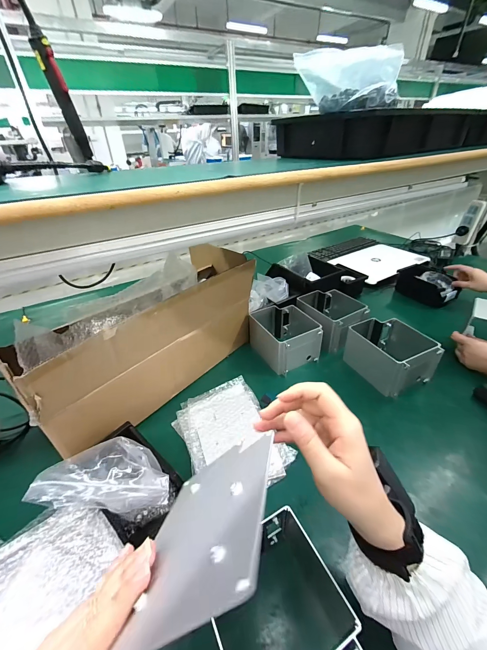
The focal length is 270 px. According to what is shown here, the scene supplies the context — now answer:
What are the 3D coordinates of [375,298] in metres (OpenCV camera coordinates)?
(0.481, -0.095, 0.992)

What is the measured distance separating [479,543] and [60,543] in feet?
1.96

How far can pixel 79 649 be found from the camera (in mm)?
146

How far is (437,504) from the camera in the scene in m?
0.43

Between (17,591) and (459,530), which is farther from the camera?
(459,530)

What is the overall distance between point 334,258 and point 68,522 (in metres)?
1.19

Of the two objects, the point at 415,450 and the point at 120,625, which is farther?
the point at 415,450

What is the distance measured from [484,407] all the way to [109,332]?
73.2 centimetres

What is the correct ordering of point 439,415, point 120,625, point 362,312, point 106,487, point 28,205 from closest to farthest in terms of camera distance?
point 120,625
point 28,205
point 106,487
point 439,415
point 362,312

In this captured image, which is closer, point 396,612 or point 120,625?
point 120,625

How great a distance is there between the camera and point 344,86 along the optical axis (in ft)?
1.62

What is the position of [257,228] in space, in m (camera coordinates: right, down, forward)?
(0.027, -0.183, 0.518)

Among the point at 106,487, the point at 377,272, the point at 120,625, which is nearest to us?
the point at 120,625

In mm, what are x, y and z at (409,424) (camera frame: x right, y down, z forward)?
(337, 202, 553)

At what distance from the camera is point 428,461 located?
48.9 cm

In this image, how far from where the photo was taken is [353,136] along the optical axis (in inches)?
22.50

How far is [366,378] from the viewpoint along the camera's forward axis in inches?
25.88

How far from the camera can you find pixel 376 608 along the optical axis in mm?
241

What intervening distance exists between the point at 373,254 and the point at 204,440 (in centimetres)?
108.9

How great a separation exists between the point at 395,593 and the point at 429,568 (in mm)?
37

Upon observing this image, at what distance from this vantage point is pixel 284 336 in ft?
2.64

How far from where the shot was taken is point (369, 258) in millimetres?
1185

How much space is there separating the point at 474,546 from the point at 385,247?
45.69 inches
